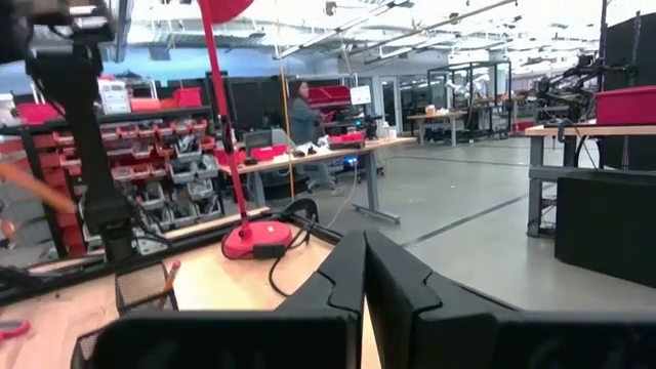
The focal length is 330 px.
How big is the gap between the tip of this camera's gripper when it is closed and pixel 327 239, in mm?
552

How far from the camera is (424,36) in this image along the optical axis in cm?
523.1

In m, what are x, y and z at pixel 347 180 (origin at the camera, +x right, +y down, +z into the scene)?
(0.245, -0.051, 4.410)

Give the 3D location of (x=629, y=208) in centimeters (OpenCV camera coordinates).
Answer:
(148.9, 11.8, 162.5)

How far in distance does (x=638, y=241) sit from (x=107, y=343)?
2.234 m

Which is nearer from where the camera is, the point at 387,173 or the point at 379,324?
the point at 379,324

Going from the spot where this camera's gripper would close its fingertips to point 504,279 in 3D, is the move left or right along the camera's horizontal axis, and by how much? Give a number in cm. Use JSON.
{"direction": "right", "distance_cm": 98.4}

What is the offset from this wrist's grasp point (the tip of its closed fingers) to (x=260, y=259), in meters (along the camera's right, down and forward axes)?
(-0.137, 0.120, 0.501)

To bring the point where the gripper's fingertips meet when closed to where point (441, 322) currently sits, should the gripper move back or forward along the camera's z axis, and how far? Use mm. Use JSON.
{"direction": "back", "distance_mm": 60}

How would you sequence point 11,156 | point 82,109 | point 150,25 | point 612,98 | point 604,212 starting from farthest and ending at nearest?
point 150,25, point 11,156, point 604,212, point 612,98, point 82,109

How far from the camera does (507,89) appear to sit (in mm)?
5272

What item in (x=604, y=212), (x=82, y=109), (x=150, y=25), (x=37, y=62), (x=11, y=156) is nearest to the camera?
(x=37, y=62)

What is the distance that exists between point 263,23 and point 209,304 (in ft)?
15.606

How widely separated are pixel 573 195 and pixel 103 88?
2652mm

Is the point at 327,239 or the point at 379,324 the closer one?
the point at 379,324

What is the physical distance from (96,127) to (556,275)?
2.191 metres

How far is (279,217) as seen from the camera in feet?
2.610

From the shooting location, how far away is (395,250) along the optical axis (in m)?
0.085

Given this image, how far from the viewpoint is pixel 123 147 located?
1.903 metres

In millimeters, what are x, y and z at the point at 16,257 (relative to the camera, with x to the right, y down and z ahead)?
(-2297, 537, 2410)

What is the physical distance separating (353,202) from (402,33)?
3202 millimetres

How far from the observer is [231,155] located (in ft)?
1.663

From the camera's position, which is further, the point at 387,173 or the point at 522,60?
the point at 522,60

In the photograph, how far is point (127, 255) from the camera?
63.5 cm

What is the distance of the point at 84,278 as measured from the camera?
1.932 feet

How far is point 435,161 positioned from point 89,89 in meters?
4.938

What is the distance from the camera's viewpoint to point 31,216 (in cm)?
201.1
